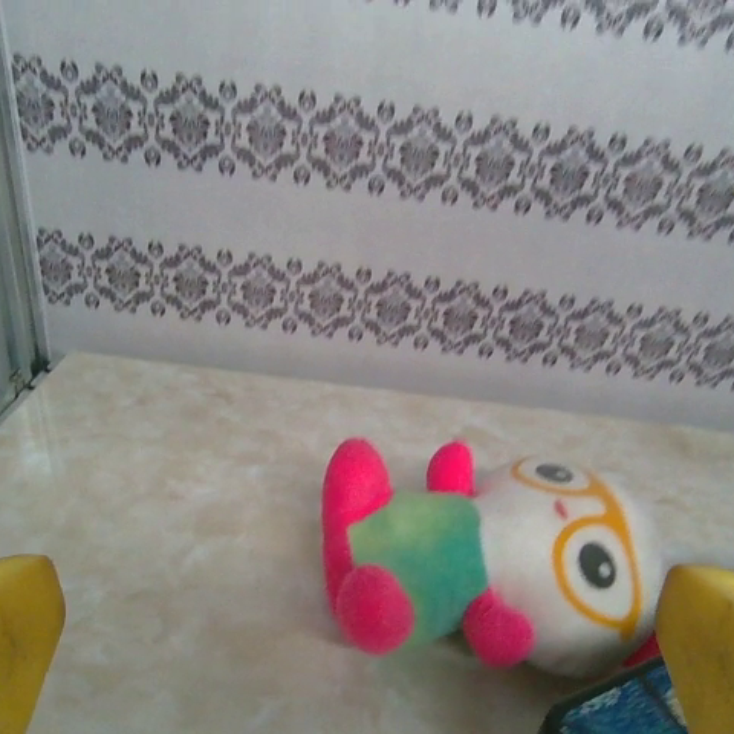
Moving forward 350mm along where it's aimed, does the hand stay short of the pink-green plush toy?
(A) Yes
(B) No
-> (B) No
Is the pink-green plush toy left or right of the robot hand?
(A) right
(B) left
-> (A) right
